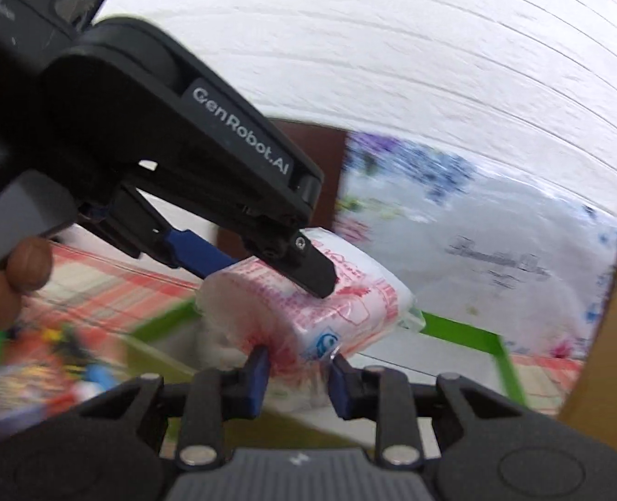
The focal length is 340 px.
> What's the distance to pixel [516, 426] from the camera position? Report lengths in inches. Just the number.
2.2
> What's the distance to the checked tablecloth @ [102, 285] from the camera position? Report lengths in inches. Just the number.
15.6
> What's the distance to pixel [546, 246] from the camera position? Report lengths in inches. Just the number.
16.3
> What's the distance to pixel [297, 52] from the camera position? Report lengths in inches. Just the number.
17.0
> What's the distance to pixel [455, 478] from the camera position? Report lengths in inches. Just the number.
1.8
> What's the distance to pixel [212, 107] from the camera position? Report lengths in inches. Just the number.
2.9
> Need depth of pixel [331, 36] from the camera. Report lengths in inches. Just the number.
16.6
